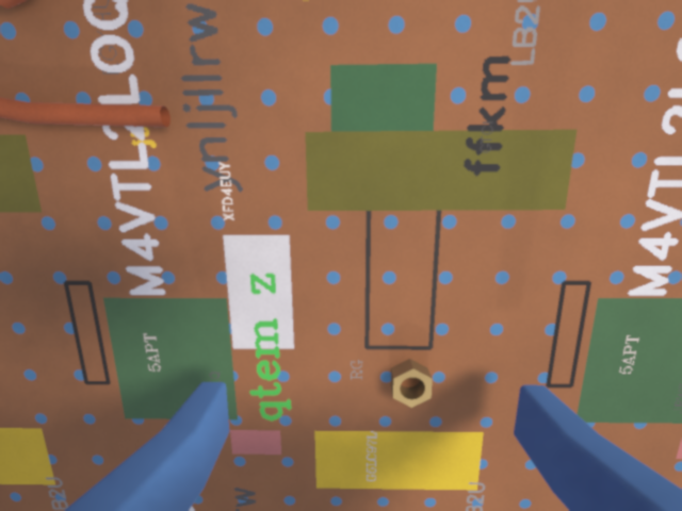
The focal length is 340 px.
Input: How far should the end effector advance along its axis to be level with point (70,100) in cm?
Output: 1.9 centimeters.
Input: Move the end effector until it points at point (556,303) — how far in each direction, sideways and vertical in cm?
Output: 6.3 centimeters to the right / 2.8 centimeters up.
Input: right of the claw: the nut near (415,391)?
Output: Yes.
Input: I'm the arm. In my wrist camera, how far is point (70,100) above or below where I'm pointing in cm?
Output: 9.2 centimeters up.
